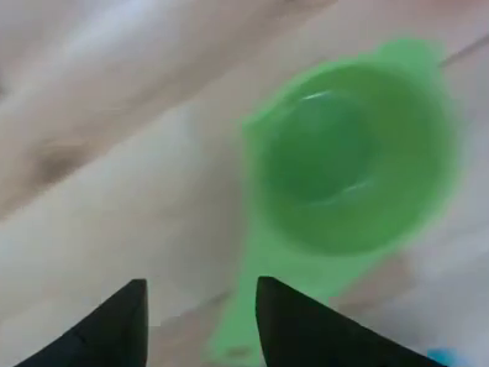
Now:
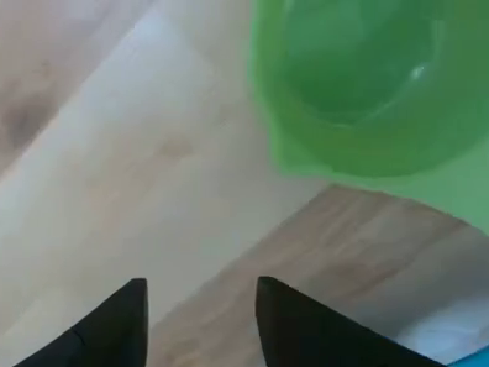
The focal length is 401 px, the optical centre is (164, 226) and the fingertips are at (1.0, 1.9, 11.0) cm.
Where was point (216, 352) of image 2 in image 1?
out of view
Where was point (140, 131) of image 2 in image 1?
[144, 193]
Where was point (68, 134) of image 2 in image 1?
[88, 183]
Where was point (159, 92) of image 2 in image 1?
[165, 168]
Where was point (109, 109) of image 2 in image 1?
[124, 172]
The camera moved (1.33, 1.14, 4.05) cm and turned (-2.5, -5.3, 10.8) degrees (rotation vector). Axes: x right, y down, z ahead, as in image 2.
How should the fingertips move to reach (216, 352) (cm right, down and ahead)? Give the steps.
Match in image 1: out of view, so can't triangulate
Depth ≈ 17.9 cm
Right of the camera = (x - centre x) * depth / focal length = (216 - 164) * 17.9 / 401 = 2.3 cm
Down from the camera = (y - centre y) * depth / focal length = (352 - 226) * 17.9 / 401 = 5.6 cm
From the fingertips = (right, down, depth) - fingertips = (2.3, 5.6, 17.9) - (1.0, 1.9, 11.0) = (1.3, 3.7, 6.9) cm
If I closed now, would that point be between the fingertips? no
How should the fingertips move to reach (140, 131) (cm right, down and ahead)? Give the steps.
Match in image 1: (144, 193)
Lens distortion: small
Corrected for the turn = (144, 193) rotated by (2.5, 5.3, -10.8) degrees = (173, 176)
Disparity in y = 176 - 131 = 45 px
Pixels from centre = 176 - 226 = -50 px
Depth = (focal length * move down - pixels from centre * move ahead) / disparity = (401 * 1.14 - (-50) * 4.05) / 45 = (457.14 - (-202.5)) / 45 = 659.64 / 45 = 14.7 cm
Right of the camera = (x - centre x) * depth / focal length = (140 - 164) * 14.7 / 401 = -0.9 cm
Down from the camera = (y - centre y) * depth / focal length = (131 - 226) * 14.7 / 401 = -3.5 cm
From the fingertips = (right, down, depth) - fingertips = (-0.9, -3.5, 14.7) - (1.0, 1.9, 11.0) = (-1.9, -5.4, 3.7) cm
If I closed now, would that point be between the fingertips? no
